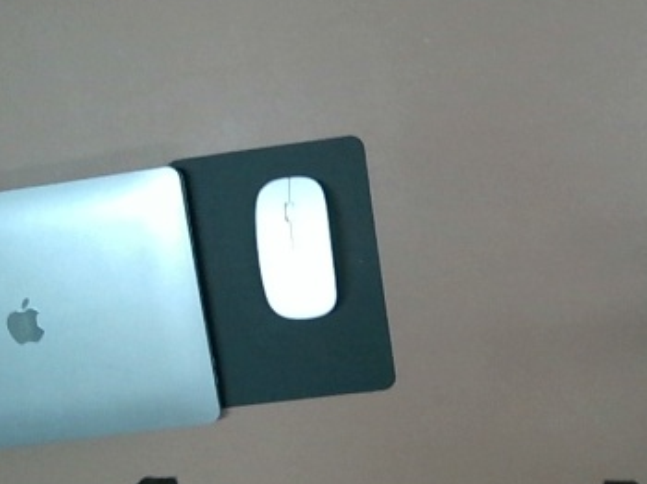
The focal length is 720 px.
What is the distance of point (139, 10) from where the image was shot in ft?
1.963

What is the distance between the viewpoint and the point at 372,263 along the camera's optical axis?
0.579 metres

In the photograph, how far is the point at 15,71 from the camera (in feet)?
2.045

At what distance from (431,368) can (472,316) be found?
0.054m

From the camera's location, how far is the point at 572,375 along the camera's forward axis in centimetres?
55.6

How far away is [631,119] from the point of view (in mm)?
529

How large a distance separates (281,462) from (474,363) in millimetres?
183

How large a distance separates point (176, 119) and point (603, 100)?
0.340m

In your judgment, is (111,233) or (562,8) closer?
(562,8)

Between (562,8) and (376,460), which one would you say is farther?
(376,460)

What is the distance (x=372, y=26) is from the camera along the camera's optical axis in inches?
22.16

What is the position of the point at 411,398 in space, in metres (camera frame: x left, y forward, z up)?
(-0.073, 0.584, -0.128)

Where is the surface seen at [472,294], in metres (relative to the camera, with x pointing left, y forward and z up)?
(-0.120, 0.566, -0.042)

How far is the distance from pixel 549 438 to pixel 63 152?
461 mm

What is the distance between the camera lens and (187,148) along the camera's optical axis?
0.601m

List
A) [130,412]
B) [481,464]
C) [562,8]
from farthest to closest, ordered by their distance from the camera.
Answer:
[130,412] > [481,464] > [562,8]

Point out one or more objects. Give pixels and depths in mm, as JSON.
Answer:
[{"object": "black mat", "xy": [365, 342], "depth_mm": 586}, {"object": "white mouse", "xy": [294, 246], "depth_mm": 584}, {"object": "closed silver laptop", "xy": [13, 331], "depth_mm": 635}]

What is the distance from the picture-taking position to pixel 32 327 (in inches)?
24.87
